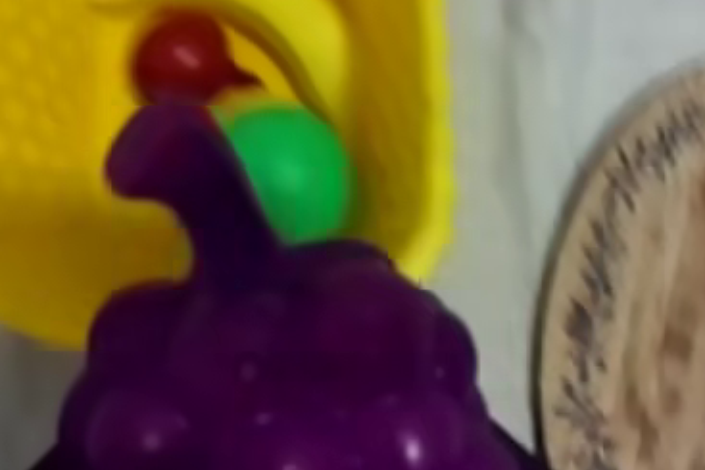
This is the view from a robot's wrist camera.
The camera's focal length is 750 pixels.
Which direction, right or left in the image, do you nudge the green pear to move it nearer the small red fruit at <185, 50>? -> Left.
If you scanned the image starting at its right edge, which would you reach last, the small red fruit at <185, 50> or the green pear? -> The small red fruit.
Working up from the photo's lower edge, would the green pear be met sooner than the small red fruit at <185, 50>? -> Yes.
